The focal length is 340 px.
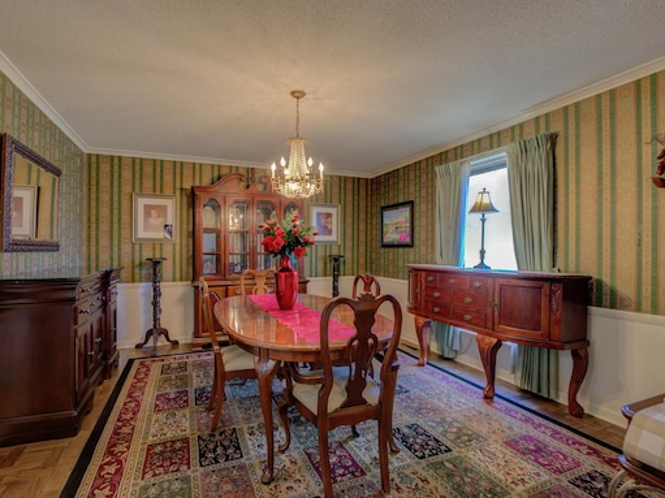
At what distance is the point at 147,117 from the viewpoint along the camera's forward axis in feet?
9.98

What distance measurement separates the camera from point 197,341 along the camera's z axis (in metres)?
4.30

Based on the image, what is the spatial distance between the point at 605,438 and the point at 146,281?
4.66 meters

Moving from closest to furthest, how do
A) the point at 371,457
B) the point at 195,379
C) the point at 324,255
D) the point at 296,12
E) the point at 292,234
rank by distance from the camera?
the point at 296,12 < the point at 371,457 < the point at 292,234 < the point at 195,379 < the point at 324,255

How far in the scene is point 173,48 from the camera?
1981 mm

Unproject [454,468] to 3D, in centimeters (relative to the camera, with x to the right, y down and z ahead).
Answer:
(68, 123, 193)

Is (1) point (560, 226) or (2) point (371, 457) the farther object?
(1) point (560, 226)

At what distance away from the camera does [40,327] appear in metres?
2.11

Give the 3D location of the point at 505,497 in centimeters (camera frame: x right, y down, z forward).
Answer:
(86, 124, 172)

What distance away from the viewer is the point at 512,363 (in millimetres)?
3182

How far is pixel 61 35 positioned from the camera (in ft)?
6.08

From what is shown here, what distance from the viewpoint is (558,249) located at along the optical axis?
2851 millimetres

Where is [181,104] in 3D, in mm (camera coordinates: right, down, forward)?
(-1251, -1191, 2769)

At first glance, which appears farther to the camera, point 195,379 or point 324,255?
point 324,255

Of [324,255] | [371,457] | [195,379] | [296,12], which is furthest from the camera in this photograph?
[324,255]

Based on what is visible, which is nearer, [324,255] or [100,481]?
[100,481]

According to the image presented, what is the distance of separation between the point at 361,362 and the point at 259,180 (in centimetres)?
362

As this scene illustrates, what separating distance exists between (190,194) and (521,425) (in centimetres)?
424

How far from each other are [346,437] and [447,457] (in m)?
0.61

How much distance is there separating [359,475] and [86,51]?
293cm

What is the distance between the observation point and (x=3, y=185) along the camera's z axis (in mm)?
2120

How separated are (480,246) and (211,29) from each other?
3068 millimetres

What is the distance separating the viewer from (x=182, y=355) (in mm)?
3788
